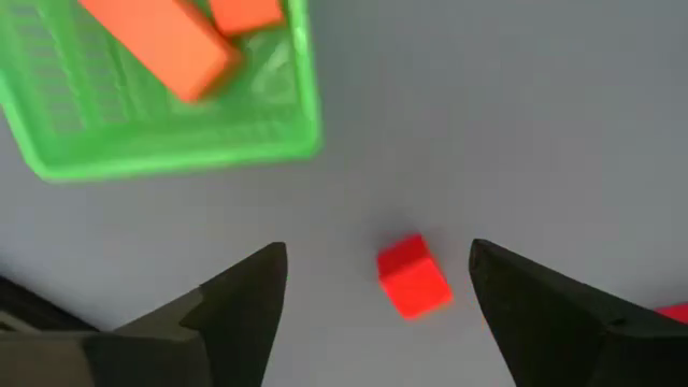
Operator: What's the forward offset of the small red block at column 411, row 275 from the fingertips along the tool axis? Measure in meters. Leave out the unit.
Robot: 0.066
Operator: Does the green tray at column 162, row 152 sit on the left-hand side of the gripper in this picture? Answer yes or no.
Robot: Yes.
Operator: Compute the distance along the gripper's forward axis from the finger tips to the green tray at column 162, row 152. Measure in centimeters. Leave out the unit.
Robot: 4.5
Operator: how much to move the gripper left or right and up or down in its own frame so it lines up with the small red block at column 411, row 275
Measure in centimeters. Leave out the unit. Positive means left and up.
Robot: [-2.4, -4.9]
